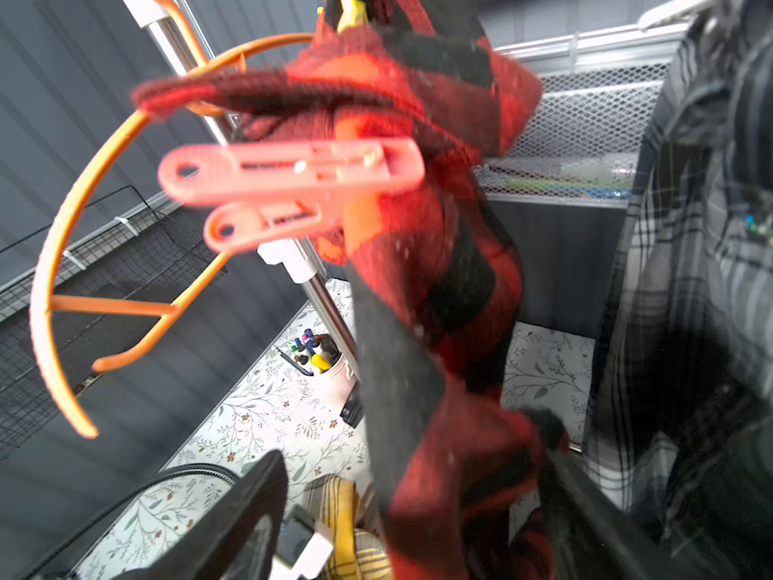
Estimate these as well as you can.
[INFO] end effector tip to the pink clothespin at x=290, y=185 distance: 0.080 meters
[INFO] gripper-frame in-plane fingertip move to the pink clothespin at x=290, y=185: left by 0.029 meters / up by 0.074 meters
